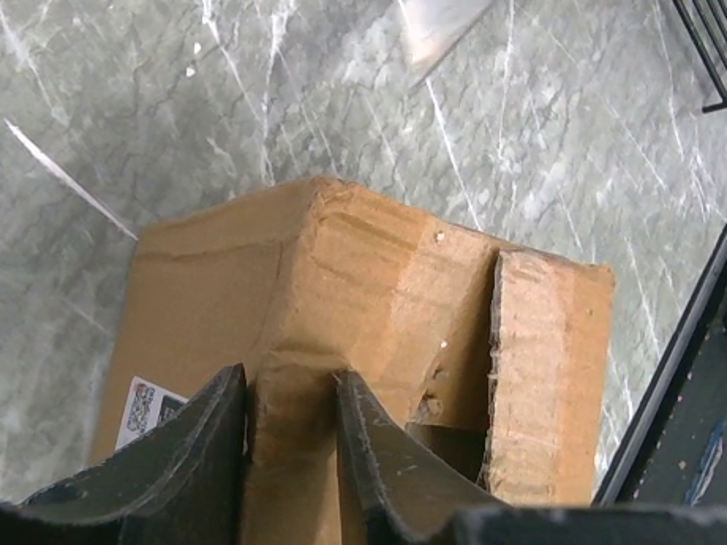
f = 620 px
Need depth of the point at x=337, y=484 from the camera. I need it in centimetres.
14.0 cm

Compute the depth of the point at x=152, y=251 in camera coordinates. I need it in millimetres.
224 mm

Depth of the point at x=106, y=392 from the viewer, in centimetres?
22.7 cm

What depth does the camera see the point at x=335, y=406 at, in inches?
5.3 in

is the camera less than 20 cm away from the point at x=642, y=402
nope

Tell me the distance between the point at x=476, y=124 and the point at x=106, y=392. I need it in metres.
0.243 m

